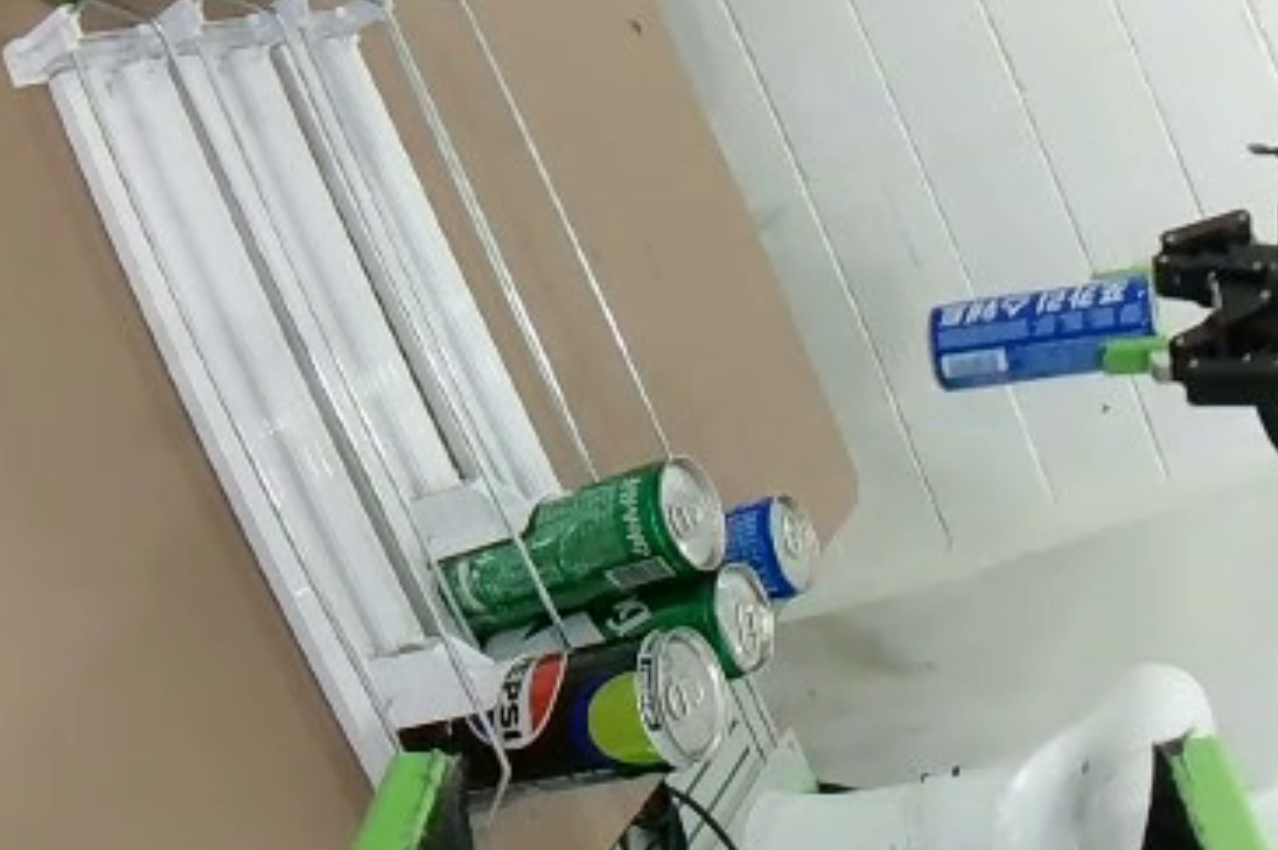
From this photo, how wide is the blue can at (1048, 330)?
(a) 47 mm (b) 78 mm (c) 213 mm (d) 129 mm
a
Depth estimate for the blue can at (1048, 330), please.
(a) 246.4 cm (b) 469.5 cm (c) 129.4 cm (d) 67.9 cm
d
